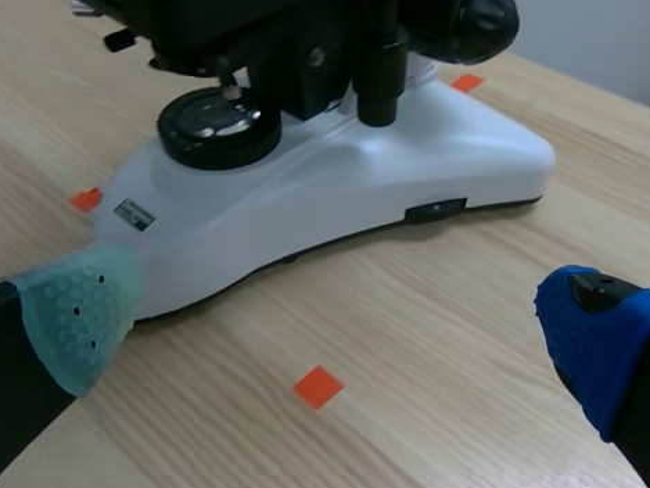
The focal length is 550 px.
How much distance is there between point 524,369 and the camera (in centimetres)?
28.4

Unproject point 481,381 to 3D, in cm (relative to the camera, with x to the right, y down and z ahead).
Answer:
(8.3, 7.4, 27.9)

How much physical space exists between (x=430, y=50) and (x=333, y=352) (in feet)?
0.580

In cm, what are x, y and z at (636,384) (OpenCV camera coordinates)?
(5.2, 2.4, 8.5)

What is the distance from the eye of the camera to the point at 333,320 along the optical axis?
1.017 ft

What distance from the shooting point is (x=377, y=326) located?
0.307 metres

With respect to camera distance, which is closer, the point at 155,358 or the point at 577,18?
the point at 155,358

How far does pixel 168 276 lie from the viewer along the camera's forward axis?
28.7cm

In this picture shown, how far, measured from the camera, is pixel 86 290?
0.104 metres

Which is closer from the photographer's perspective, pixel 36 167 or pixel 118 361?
pixel 118 361

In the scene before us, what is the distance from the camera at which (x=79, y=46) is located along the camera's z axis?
1.783 ft

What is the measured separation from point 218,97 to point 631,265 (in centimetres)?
27.5

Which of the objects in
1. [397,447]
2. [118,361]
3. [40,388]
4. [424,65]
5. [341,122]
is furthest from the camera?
[424,65]

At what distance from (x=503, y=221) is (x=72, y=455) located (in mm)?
287

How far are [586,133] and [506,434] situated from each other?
291mm

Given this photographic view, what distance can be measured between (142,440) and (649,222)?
35.0 cm

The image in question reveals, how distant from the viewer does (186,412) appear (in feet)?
0.898

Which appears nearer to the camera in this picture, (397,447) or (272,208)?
(397,447)

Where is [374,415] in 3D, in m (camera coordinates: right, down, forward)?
(0.025, 0.086, 0.269)

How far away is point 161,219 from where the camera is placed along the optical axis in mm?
287

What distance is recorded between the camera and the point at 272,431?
0.868 feet

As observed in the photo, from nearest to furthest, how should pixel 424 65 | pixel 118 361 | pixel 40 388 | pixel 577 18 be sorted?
pixel 40 388 < pixel 118 361 < pixel 424 65 < pixel 577 18

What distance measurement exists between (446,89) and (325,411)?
0.231 m
